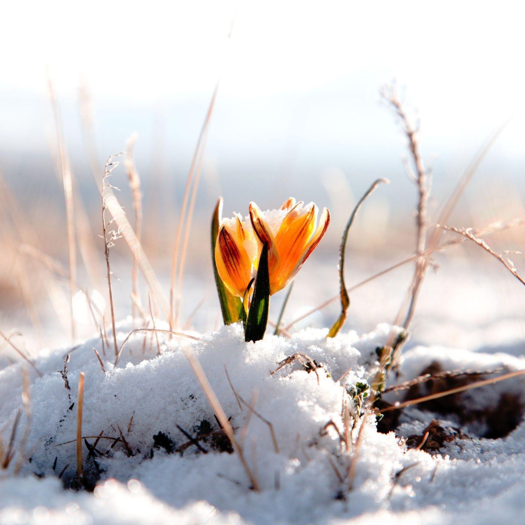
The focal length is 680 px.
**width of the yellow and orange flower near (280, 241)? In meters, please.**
0.043 meters

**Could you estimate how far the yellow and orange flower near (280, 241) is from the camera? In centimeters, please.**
23.0 centimeters

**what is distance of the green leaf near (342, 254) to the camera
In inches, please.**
10.0 inches

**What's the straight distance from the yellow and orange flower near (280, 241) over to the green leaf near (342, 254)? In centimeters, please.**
3.4 centimeters

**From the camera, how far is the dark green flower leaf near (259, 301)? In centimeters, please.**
22.7 centimeters

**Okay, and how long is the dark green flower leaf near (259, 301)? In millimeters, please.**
33 millimeters

